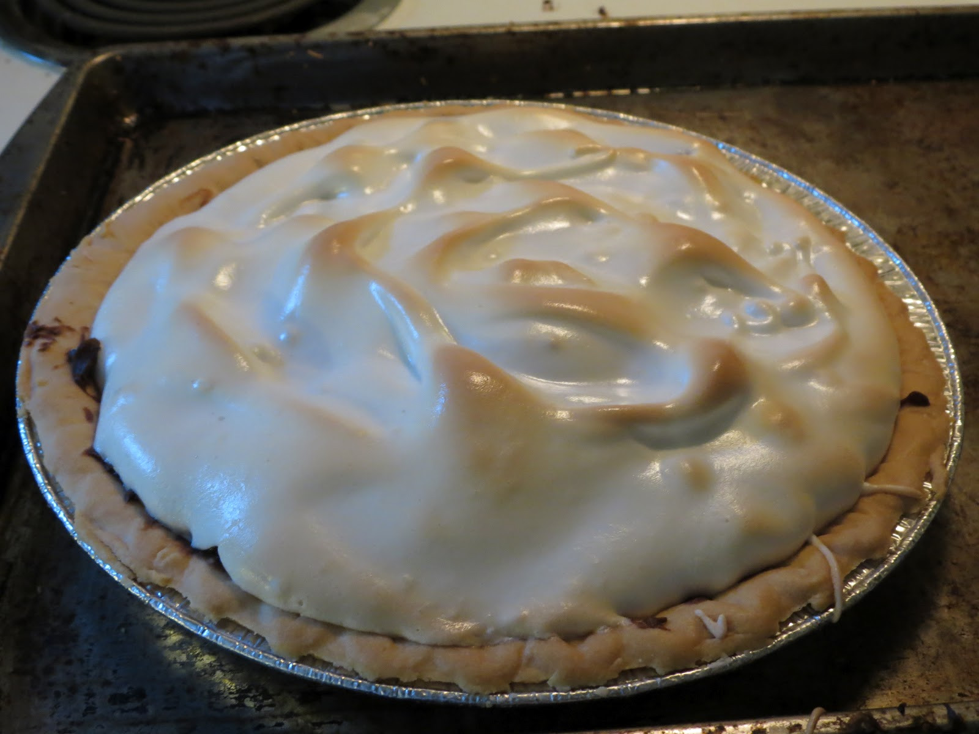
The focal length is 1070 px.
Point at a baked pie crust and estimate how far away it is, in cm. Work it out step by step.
Pixel: (401, 655)
Opposite edges: (24, 401), (881, 552)
Size in pixels = √((881 − 24)² + (552 − 401)²) = 870 px
Real size ≈ 21.1 cm
Depth = focal length × real size / size in pixels = 1070 × 21.1 / 870 = 26.0 cm
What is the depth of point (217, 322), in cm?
28.2
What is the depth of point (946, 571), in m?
0.294
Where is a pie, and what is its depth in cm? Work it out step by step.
Pixel: (484, 399)
Opposite edges: (26, 371), (944, 426)
Size in pixels = √((944 − 26)² + (426 − 371)²) = 920 px
Real size ≈ 23.1 cm
Depth = focal length × real size / size in pixels = 1070 × 23.1 / 920 = 26.9 cm
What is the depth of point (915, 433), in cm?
28.3
